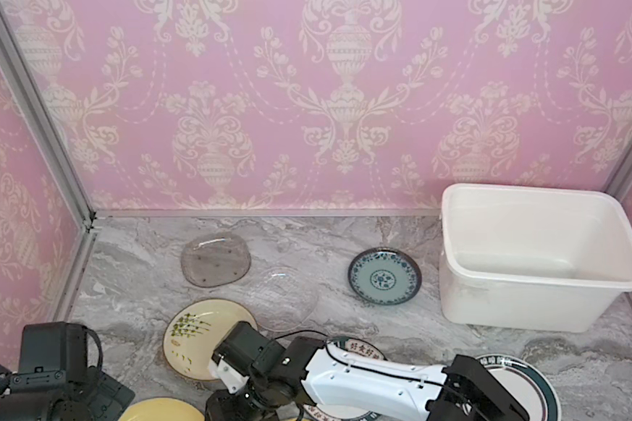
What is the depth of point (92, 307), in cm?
107.9
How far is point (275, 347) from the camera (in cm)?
74.5
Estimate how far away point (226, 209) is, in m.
1.268
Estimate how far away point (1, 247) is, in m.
0.962
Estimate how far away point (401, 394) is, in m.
0.581
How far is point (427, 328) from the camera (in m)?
1.040
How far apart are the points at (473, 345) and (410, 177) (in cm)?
40.3
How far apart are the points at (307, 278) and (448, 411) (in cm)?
59.9
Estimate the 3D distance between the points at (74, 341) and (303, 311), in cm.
57.3
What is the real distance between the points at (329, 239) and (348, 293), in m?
0.155
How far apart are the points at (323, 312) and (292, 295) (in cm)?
7.6
